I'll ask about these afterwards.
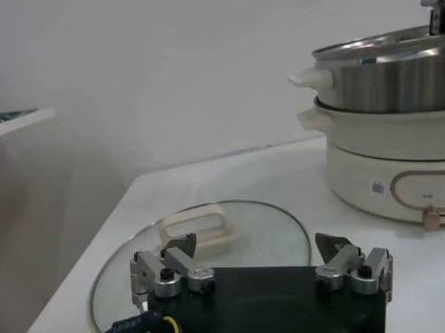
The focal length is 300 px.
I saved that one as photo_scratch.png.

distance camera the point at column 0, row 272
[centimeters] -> 89.7 cm
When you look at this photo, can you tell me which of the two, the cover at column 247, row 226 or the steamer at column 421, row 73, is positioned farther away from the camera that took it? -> the cover
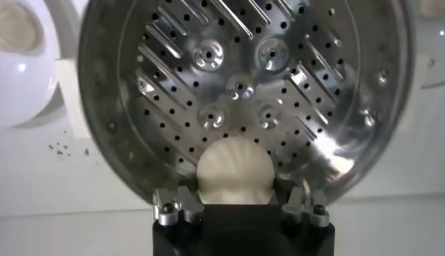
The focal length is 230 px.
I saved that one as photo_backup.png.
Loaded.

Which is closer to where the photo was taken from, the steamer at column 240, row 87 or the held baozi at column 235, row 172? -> the held baozi
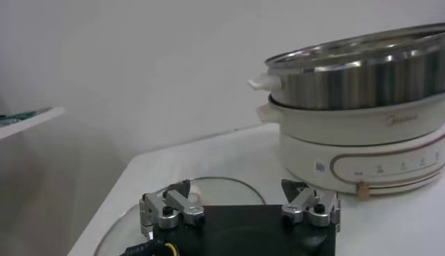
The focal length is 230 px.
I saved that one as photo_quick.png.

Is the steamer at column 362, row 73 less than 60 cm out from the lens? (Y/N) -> Y
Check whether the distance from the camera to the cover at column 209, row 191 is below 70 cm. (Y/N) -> Y
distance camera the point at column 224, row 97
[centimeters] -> 71.8 cm
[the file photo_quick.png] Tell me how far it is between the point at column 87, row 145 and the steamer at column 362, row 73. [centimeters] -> 76.4 cm
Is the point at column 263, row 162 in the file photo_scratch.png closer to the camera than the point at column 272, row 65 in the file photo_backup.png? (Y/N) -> N
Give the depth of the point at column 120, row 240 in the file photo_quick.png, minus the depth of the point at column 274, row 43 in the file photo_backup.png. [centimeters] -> 11.7 cm
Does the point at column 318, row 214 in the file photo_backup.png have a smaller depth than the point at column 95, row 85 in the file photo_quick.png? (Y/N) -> Y
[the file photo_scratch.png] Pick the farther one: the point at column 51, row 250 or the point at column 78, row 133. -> the point at column 51, row 250
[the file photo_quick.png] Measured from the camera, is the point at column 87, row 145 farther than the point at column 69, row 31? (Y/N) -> Y
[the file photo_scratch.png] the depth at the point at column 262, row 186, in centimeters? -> 55.7 cm
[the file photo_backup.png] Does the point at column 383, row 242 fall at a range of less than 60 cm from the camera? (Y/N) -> Y
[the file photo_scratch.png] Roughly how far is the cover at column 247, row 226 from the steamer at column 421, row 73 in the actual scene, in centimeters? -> 28.9 cm
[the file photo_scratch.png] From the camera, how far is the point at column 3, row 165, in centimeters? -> 78.2 cm
